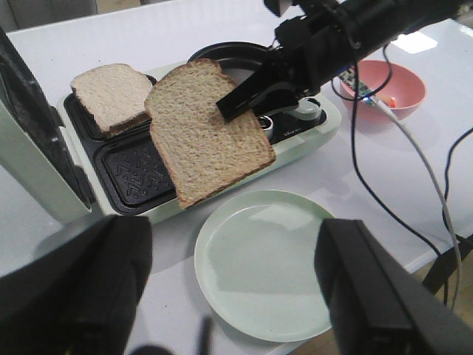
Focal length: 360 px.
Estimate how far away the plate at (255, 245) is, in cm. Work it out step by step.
Real size ~ 17.8 cm
Opposite edges: (261, 339), (264, 190)
Size in pixels = sqrt((264 - 261)**2 + (339 - 190)**2) = 149 px
Distance from the camera = focal length * real size / size in pixels = 360 * 17.8 / 149 = 43.0 cm
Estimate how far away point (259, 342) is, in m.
0.367
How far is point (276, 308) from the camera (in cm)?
38.7
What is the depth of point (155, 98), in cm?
37.7
